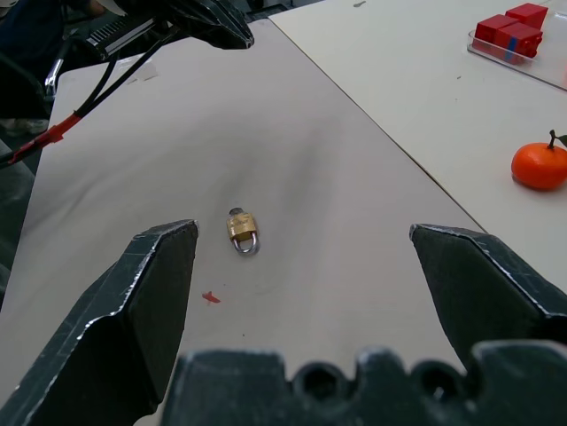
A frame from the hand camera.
farther object (point (239,24) | point (48,239)) = Point (48,239)
lens-to-point (101,213) distance = 326 millimeters
true distance point (28,218) to point (48,239) = 45 millimeters
point (287,130) to point (239,24) dist = 170 millimeters
larger camera distance point (28,218) or point (244,242) = Point (28,218)
measured depth of point (282,180) = 317 millimeters
range to point (287,130) = 370 millimeters
straight-line distance point (282,180) to point (244,242) = 73 millimeters
